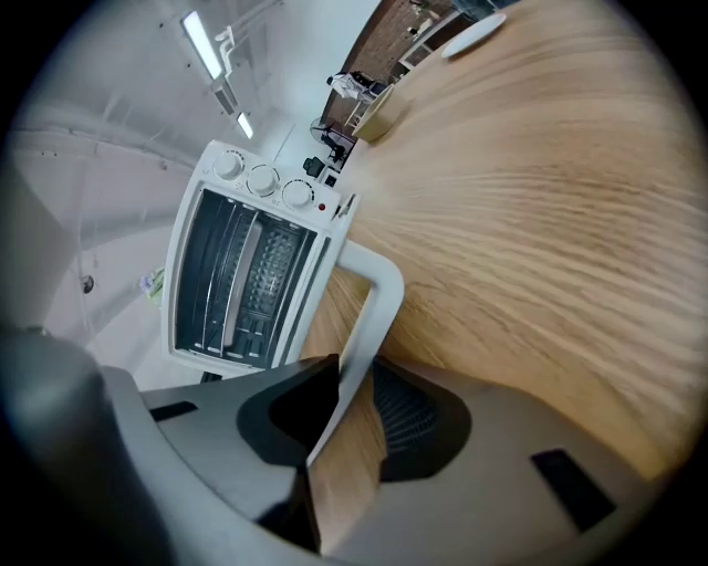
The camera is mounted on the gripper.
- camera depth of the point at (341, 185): 46.3 centimetres.
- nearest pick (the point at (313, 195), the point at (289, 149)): The point at (313, 195).
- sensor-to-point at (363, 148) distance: 39.9 centimetres.
